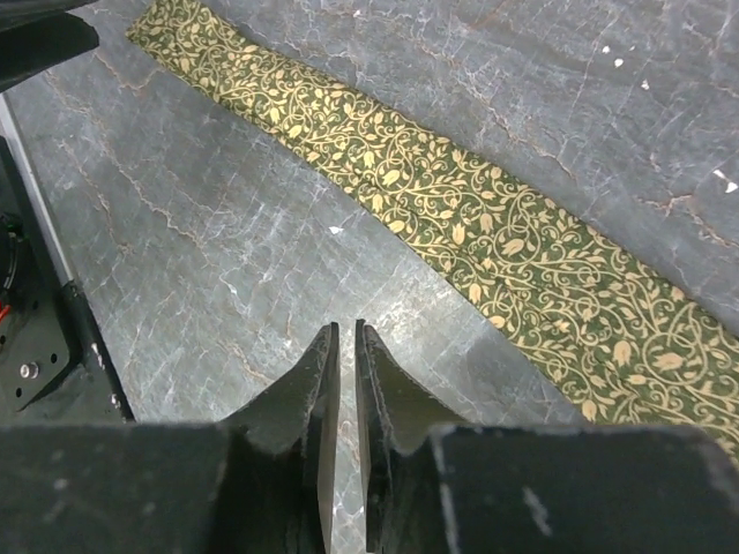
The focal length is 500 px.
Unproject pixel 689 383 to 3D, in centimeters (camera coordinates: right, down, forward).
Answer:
(10.5, 3.5, 16.7)

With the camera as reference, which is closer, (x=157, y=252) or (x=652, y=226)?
(x=652, y=226)

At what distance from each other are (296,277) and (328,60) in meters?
0.109

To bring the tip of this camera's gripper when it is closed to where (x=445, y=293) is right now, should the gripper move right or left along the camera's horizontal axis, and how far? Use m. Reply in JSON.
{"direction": "right", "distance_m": 0.038}

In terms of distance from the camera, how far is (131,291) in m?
0.288

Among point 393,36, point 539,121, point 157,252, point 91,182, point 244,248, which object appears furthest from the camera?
point 91,182

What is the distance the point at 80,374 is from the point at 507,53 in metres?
0.292

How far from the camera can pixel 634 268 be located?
0.180 m

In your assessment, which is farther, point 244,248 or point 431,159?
point 244,248

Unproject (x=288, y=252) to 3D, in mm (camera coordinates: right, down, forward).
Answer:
(-40, -12, 244)

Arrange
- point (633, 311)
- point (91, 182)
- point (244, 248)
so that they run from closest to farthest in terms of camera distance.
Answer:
point (633, 311) → point (244, 248) → point (91, 182)

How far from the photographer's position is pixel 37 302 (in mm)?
308

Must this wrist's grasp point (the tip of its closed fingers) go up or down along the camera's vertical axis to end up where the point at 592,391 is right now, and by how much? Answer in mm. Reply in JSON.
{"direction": "down", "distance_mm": 23}

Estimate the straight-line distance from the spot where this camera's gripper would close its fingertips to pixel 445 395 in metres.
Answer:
0.074

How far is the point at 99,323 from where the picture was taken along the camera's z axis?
11.66 inches

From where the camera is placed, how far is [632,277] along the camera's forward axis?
7.07 inches

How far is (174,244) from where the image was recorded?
0.277m

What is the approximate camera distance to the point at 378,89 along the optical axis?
0.233m

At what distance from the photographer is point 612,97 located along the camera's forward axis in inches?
7.49

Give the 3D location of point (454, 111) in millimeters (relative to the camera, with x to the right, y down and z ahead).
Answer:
(36, -71, 216)

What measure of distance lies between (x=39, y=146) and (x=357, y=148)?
25.7cm

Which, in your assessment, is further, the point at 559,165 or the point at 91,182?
the point at 91,182

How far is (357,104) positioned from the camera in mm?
230

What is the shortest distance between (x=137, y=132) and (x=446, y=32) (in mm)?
193

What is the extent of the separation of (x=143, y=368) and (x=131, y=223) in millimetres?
87

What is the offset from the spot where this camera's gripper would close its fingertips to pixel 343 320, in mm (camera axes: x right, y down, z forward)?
(-5, 2, 78)

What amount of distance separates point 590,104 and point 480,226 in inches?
2.43
